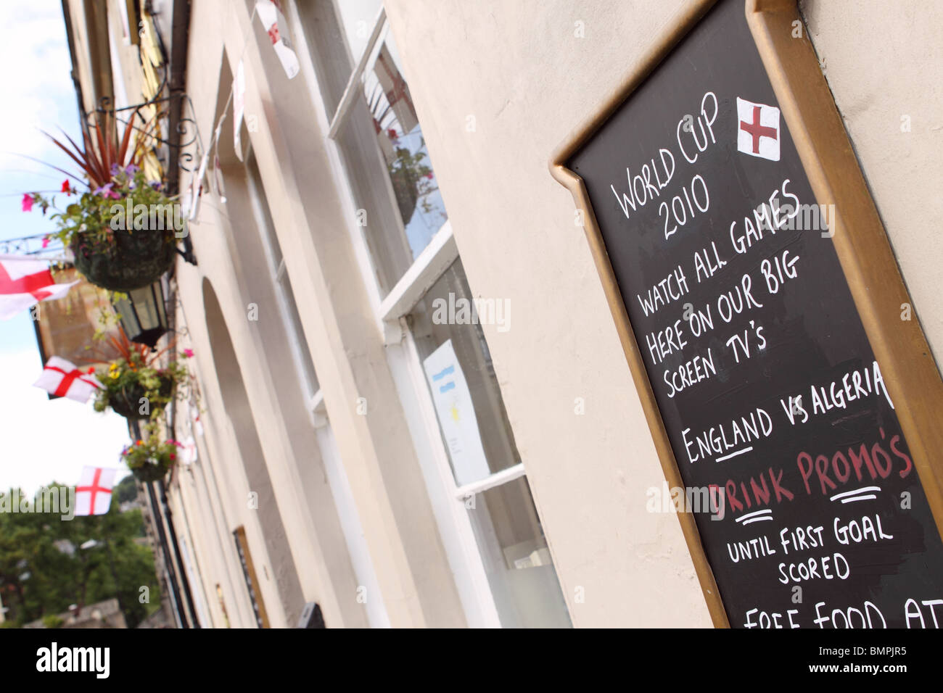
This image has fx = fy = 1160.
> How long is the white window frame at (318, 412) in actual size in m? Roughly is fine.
1.6
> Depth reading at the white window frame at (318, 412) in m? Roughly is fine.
3.9
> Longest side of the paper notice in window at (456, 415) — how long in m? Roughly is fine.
0.3
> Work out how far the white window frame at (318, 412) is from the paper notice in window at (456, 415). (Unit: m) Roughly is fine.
1.2
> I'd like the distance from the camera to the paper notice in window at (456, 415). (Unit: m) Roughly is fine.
2.8
